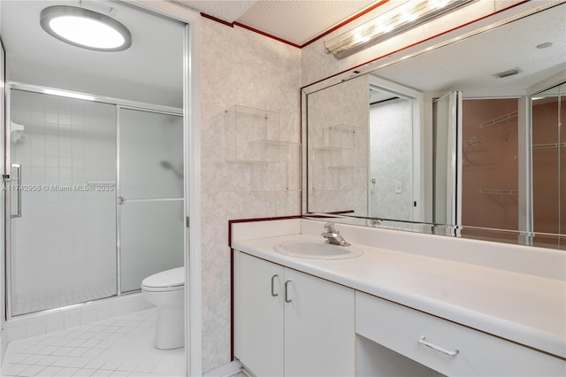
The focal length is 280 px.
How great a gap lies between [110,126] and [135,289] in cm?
166

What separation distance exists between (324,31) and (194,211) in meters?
1.48

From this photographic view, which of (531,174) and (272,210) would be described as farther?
(272,210)

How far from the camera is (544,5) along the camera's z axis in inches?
41.5

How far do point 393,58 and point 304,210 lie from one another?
1.14 m

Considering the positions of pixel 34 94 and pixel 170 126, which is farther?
pixel 170 126

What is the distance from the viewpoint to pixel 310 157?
2111 millimetres

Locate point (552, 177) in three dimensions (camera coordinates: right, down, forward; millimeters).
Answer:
(1007, -41, 1058)

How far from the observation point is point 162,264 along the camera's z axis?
10.1ft

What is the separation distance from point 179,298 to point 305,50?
2.07 metres

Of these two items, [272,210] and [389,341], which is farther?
[272,210]

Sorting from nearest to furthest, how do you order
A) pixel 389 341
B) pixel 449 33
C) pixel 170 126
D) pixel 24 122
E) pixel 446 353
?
pixel 446 353
pixel 389 341
pixel 449 33
pixel 24 122
pixel 170 126

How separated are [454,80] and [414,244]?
0.81 meters

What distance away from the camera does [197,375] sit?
5.37ft

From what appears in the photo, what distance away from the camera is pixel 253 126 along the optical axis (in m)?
1.89

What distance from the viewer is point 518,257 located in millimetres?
1104

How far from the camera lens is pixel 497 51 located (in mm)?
1192

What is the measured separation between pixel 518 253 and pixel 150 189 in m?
3.00

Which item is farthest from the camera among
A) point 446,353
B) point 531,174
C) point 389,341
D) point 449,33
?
point 449,33

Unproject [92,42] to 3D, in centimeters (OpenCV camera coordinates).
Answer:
(-133, -102, 198)

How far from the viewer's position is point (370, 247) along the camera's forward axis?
163cm

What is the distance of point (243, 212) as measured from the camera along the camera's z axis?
186 centimetres

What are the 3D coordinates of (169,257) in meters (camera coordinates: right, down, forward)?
(-1.25, 0.76, 3.12)
